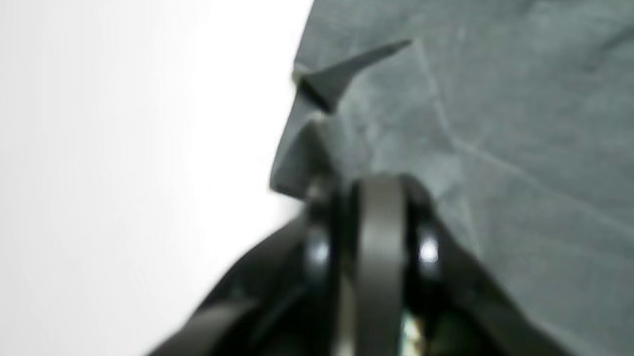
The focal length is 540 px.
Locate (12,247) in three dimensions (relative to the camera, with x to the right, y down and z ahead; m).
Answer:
(-0.104, 0.025, 0.192)

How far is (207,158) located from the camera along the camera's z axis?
19.4 cm

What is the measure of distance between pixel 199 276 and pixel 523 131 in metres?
0.126

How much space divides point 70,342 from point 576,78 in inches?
7.95

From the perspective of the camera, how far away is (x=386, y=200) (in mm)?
103

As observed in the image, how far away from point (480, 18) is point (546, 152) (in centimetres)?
5.5

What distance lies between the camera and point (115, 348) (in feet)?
0.598

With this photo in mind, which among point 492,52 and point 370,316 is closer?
point 370,316

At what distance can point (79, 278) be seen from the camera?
0.188 metres

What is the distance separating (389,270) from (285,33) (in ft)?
0.420

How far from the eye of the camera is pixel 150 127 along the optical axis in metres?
0.197

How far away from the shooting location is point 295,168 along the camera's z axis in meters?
0.190

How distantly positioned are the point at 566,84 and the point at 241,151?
120 millimetres

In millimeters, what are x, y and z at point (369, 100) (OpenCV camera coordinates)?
(19, -27, 192)

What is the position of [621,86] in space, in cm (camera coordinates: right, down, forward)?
(11.3, -3.4, 19.3)

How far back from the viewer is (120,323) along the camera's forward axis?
0.184 metres

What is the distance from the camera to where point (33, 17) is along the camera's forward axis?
0.209 meters

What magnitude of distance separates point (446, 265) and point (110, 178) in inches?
5.52

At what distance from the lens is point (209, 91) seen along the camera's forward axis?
0.199 m

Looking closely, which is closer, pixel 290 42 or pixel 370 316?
pixel 370 316

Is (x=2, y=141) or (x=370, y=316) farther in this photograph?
(x=2, y=141)
